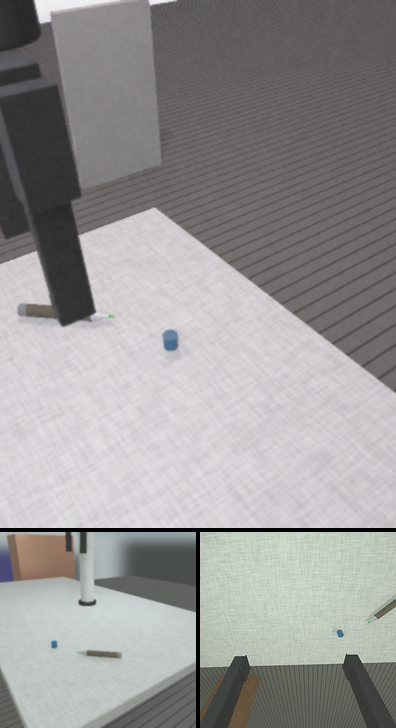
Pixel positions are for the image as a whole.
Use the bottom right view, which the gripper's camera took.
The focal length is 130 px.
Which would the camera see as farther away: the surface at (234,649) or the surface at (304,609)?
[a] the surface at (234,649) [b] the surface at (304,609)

a

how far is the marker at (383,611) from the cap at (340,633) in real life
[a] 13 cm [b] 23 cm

a

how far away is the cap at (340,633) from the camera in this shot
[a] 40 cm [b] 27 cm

a

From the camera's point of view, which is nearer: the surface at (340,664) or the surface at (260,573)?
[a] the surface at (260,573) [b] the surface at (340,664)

a

